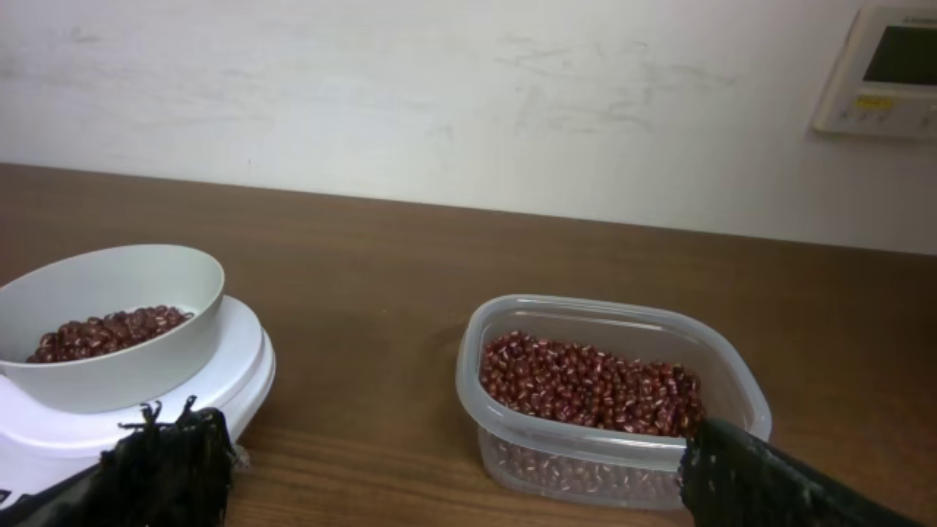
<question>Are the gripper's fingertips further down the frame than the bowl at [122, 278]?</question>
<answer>Yes.</answer>
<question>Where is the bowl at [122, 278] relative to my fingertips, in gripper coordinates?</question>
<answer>The hand-frame displacement from the fingertips to the bowl at [122, 278] is 23.0 cm to the left, 6.9 cm down and 20.8 cm forward.</answer>
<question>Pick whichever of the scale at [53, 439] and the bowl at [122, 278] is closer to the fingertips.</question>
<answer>Between the scale at [53, 439] and the bowl at [122, 278], the closer to the fingers is the scale.</answer>
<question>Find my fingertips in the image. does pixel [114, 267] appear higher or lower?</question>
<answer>Pixel [114, 267] is higher in the image.</answer>
